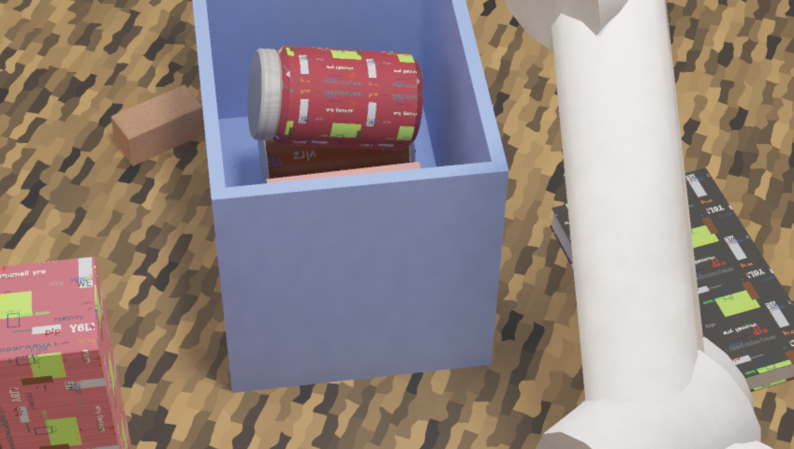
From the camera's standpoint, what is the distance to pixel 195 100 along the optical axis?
4.713ft

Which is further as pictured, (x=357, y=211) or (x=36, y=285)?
(x=357, y=211)

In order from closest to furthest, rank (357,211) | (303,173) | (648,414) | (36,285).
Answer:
(648,414) → (36,285) → (357,211) → (303,173)

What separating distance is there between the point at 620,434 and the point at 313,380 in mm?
457

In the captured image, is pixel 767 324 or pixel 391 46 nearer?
pixel 767 324

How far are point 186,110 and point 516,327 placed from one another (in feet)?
1.122

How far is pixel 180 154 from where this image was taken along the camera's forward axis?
1.441 m

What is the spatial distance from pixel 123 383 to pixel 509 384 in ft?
0.968

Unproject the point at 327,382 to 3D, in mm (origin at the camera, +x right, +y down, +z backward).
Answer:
(-53, 121, -1285)

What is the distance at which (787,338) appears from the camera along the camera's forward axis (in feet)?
4.232

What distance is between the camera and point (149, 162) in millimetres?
1435

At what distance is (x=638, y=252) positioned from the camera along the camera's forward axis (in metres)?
0.878

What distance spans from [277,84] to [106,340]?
242 mm

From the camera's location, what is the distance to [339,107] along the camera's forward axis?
1.241 metres

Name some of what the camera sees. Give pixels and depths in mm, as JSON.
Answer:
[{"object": "jar", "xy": [335, 97], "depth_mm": 1240}]

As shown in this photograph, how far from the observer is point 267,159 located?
4.317ft

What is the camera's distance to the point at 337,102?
1.240 meters

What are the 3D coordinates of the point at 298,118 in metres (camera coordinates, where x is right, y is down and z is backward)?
(-0.073, -0.078, -1.238)
